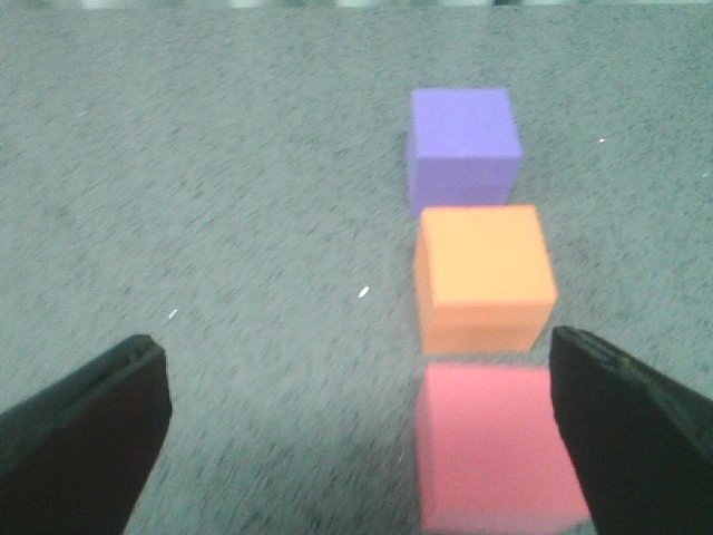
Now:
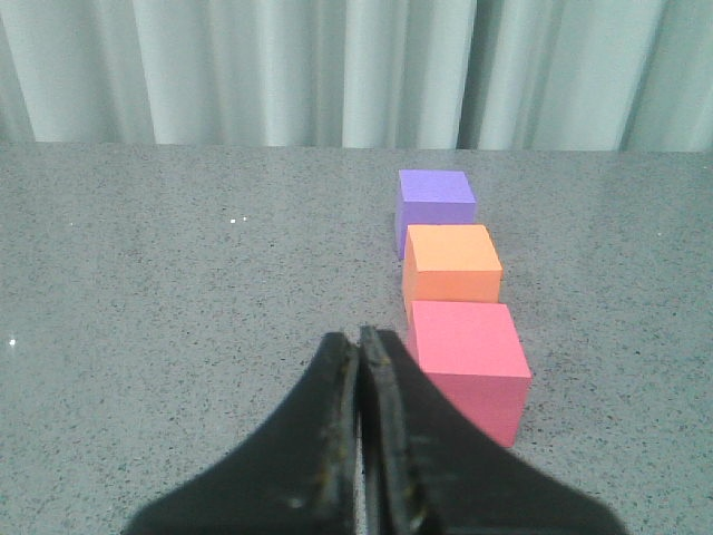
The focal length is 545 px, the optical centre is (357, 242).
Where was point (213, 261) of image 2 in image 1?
[164, 226]
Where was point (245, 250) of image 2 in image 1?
[207, 205]
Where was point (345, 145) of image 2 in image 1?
[341, 4]
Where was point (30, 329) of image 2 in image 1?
out of view
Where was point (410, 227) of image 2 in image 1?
[427, 214]
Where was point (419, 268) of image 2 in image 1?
[439, 296]
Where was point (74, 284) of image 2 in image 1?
out of view
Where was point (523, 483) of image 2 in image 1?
on the gripper
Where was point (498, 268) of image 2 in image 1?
[552, 297]
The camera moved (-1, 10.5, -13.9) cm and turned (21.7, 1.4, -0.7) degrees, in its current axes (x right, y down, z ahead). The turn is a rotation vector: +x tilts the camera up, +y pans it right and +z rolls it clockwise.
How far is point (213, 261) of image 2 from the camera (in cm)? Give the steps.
Same point in image 1: (164, 226)
Lens distortion: small
Without the rotation = (164, 226) rotated by (-21.7, -1.4, 0.7) degrees = (135, 439)
Shift in y = 439 − 261 = 178 px
Pixels from centre = 439 − 242 = 197 px
Depth = (focal length × move down − pixels from centre × move ahead) / shift = (545 × 10.5 − 197 × (-13.9)) / 178 = (5722.5 − (-2738.3)) / 178 = 8460.8 / 178 = 47.5 cm
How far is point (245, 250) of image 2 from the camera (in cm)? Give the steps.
Same point in image 1: (207, 205)
Lens distortion: small
Without the rotation = (207, 205) rotated by (-21.7, -1.4, 0.7) degrees = (184, 416)
Shift in y = 416 − 250 = 166 px
Pixels from centre = 416 − 242 = 174 px
Depth = (focal length × move down − pixels from centre × move ahead) / shift = (545 × 10.5 − 174 × (-13.9)) / 166 = (5722.5 − (-2418.6)) / 166 = 8141.1 / 166 = 49.0 cm
